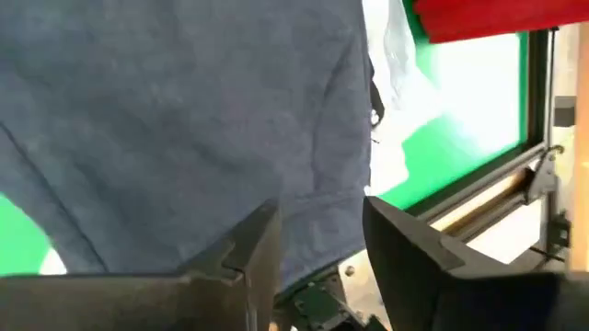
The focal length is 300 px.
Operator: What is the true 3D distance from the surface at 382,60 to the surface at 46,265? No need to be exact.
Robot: Straight-line distance, the surface at 382,60 to the surface at 46,265: 25 centimeters.
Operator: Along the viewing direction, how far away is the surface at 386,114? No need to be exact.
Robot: From the viewpoint of this photo, the surface at 386,114 is 21 centimeters away.
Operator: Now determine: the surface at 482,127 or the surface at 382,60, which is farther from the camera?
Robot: Of the surface at 482,127 and the surface at 382,60, the one with the larger depth is the surface at 482,127.
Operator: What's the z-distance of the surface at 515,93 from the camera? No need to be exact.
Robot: Along the camera's viewing axis, the surface at 515,93 is 35 centimeters out.
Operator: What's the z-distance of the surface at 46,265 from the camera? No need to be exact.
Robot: From where the picture was taken, the surface at 46,265 is about 18 centimeters away.
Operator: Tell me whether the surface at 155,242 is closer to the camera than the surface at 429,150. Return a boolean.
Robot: True
